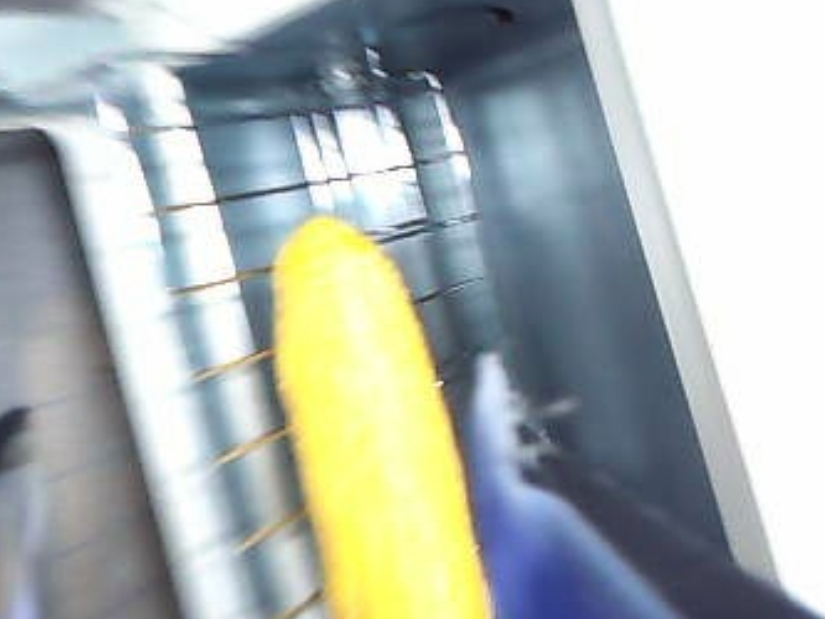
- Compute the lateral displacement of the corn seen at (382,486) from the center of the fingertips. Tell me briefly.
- Something like 33mm to the right.
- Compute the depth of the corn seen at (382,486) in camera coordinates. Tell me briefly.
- The depth is 307mm.
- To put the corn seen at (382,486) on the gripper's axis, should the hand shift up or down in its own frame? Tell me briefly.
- Shift down.
